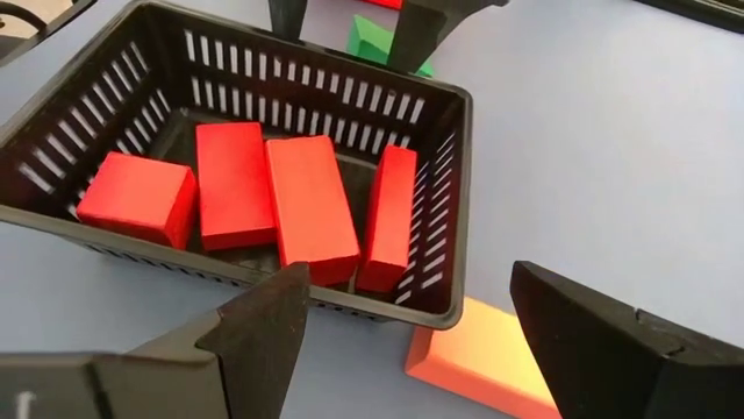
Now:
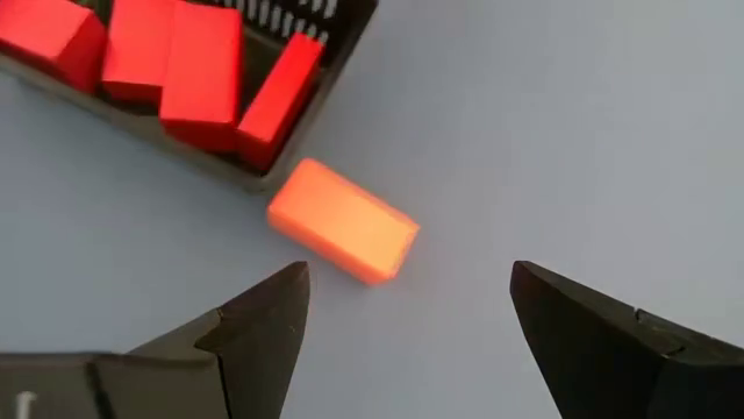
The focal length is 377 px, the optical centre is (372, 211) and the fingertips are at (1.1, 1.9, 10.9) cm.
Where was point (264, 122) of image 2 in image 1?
[395, 249]
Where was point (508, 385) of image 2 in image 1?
out of view
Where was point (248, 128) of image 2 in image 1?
[380, 258]
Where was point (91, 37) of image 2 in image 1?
[187, 195]
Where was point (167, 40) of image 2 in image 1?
[264, 179]
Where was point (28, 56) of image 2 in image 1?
[129, 229]
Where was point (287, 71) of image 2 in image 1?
[395, 187]
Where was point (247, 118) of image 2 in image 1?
[375, 246]
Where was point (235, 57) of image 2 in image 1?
[341, 184]
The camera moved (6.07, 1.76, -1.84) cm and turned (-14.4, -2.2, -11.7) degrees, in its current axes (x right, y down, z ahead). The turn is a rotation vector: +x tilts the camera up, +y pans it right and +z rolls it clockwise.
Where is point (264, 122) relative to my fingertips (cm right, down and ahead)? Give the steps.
Same point in image 1: (395, 249)
Lens distortion: small
Corrected for the turn = (395, 249) rotated by (14.4, 2.2, 11.7) degrees = (411, 160)
Parallax in x = 411 - 264 = 147 px
Pixels from centre = 411 - 372 = 39 px
Depth = (focal length × move right - pixels from centre × move ahead) / parallax = (377 × 6.07 - 39 × (-1.84)) / 147 = (2288.39 - (-71.76)) / 147 = 2360.15 / 147 = 16.1 cm
Right of the camera = (x - centre x) × depth / focal length = (264 - 372) × 16.1 / 377 = -4.6 cm
Down from the camera = (y - centre y) × depth / focal length = (122 - 211) × 16.1 / 377 = -3.8 cm
Offset = (right, down, depth) - fingertips = (-4.6, -3.8, 16.1) - (1.1, 1.9, 10.9) = (-5.7, -5.7, 5.2) cm
Between the fingers? no
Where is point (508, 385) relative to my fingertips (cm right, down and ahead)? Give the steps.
Same point in image 1: out of view, so can't triangulate
Depth ≈ 18.5 cm
Right of the camera = (x - centre x) × depth / focal length = (508 - 372) × 18.5 / 377 = 6.7 cm
Down from the camera = (y - centre y) × depth / focal length = (385 - 211) × 18.5 / 377 = 8.5 cm
Offset = (right, down, depth) - fingertips = (6.7, 8.5, 18.5) - (1.1, 1.9, 10.9) = (5.6, 6.6, 7.6) cm
Between the fingers? no
